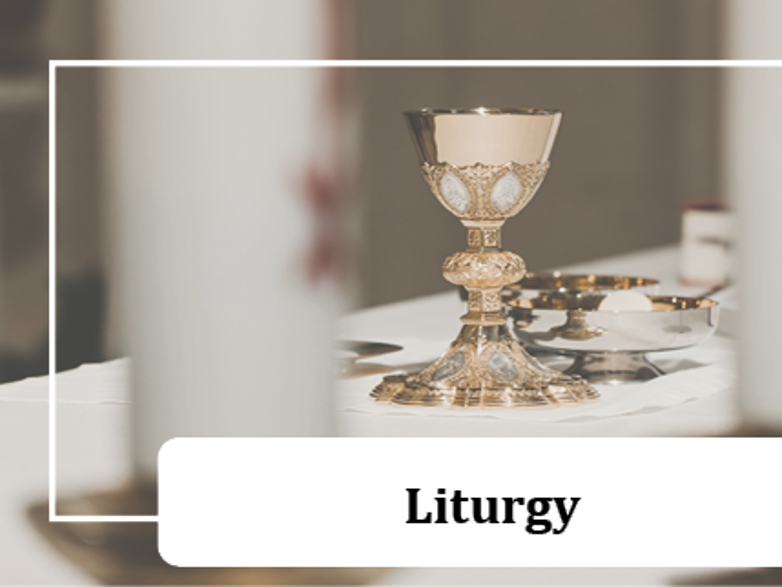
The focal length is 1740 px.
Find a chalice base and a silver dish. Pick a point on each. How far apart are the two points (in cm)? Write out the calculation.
Chalice base: at (485, 378), depth: about 129.4 cm
Silver dish: at (611, 332), depth: about 132.7 cm
Gap across the image: about 10.2 cm
Depth gap = 132.7 - 129.4 = 3.3 cm
Distance = sqrt(gap across the image^2 + depth gap^2) = sqrt(10.2^2 + 3.3^2) = 10.7 cm
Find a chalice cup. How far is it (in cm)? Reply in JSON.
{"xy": [482, 203], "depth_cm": 129.0}
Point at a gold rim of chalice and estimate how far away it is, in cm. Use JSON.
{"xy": [482, 112], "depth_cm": 125.6}
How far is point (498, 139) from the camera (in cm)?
126.5
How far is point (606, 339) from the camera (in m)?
1.330
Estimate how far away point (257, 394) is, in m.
1.160
